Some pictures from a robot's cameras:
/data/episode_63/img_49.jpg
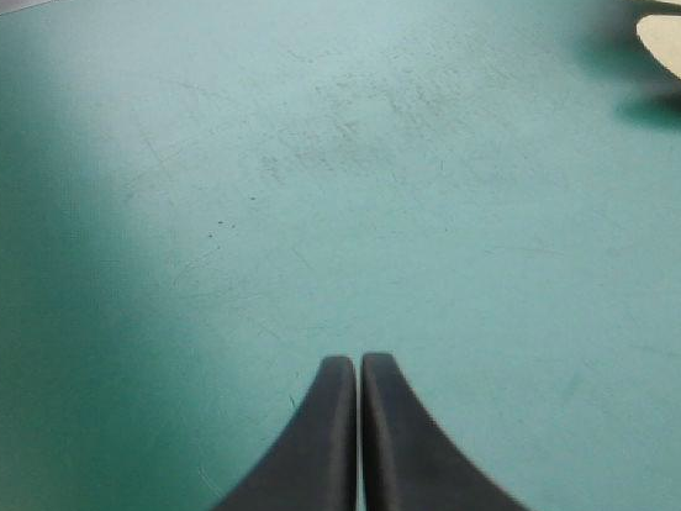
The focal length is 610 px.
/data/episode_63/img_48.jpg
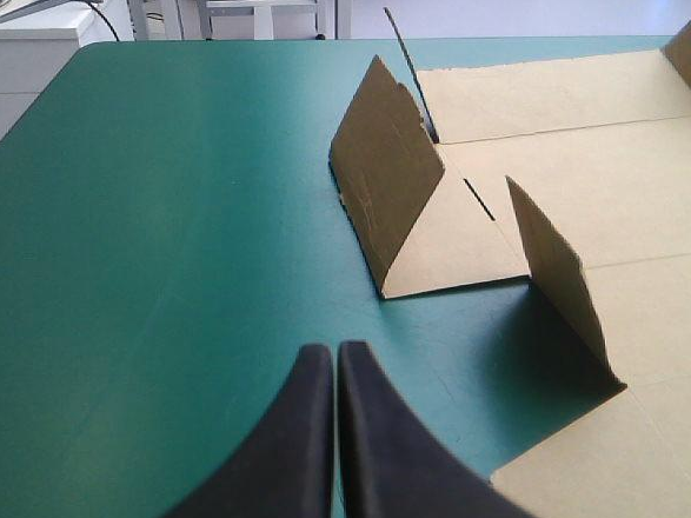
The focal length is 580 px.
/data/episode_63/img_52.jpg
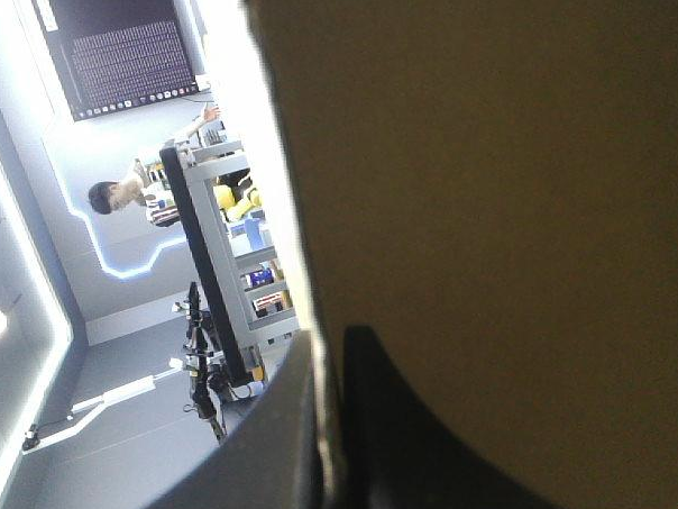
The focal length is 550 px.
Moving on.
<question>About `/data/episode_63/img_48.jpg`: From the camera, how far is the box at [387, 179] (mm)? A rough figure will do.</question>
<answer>Depth: 402 millimetres.</answer>
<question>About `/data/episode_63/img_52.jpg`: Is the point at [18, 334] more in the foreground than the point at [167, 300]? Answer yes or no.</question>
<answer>Yes.</answer>
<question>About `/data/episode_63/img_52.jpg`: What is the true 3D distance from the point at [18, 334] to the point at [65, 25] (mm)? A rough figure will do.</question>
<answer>I'd say 3211 millimetres.</answer>
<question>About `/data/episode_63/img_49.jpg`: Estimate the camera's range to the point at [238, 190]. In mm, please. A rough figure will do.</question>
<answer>444 millimetres.</answer>
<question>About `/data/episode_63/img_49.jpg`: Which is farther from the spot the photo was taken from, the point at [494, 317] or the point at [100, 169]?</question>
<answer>I'd go with the point at [100, 169].</answer>
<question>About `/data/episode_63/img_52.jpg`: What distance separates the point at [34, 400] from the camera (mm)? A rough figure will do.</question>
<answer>The depth is 5145 millimetres.</answer>
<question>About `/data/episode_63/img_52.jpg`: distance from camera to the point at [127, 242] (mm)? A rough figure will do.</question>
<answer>Maybe 6421 millimetres.</answer>
